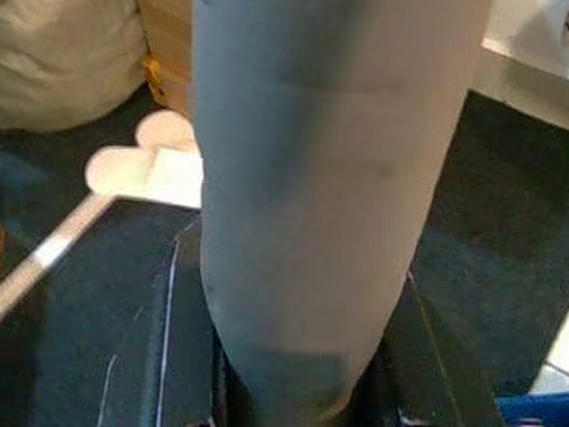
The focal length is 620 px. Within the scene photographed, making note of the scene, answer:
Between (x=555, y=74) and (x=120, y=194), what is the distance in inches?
26.14

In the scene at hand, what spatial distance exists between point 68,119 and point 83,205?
0.143m

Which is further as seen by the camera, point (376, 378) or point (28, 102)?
point (28, 102)

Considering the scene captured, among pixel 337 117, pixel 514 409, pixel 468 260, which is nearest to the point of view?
pixel 337 117

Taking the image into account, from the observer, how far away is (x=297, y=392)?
0.228ft

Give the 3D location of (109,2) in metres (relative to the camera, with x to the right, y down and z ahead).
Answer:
(-0.244, -0.295, 0.835)

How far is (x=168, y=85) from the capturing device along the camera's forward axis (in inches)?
38.37

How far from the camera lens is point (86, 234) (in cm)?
92.7

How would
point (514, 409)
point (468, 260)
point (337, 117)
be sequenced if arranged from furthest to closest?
point (468, 260) > point (514, 409) > point (337, 117)

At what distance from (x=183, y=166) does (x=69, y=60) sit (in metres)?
0.234

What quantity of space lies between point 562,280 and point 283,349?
88.9 cm

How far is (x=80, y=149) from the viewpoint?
0.999 metres

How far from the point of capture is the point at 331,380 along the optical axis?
7.0cm

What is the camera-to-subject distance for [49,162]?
99.1cm

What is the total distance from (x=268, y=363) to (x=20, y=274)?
3.021 feet

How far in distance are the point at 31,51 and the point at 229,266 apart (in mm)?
870

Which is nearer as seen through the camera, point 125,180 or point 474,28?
point 474,28

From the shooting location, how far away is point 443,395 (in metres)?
0.071

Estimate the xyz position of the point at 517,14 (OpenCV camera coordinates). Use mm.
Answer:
(321, -276, 879)

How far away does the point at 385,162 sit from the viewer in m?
0.068

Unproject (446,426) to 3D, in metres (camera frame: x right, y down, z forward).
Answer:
(0.016, 0.022, 0.068)

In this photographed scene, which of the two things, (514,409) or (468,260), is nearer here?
(514,409)

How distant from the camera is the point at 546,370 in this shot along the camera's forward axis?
819mm
